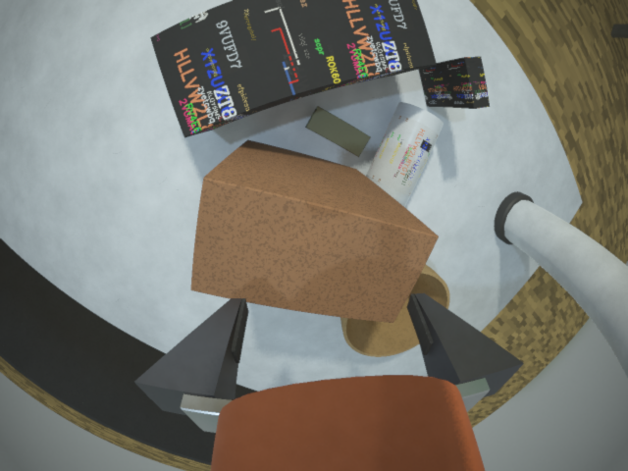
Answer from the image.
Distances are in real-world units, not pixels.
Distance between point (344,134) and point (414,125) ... 7.8 centimetres
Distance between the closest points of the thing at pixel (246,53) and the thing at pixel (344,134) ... 1.4 centimetres
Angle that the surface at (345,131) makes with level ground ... 0 deg
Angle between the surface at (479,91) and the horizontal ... 0 deg
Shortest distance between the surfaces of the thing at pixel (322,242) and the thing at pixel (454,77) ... 12.1 centimetres
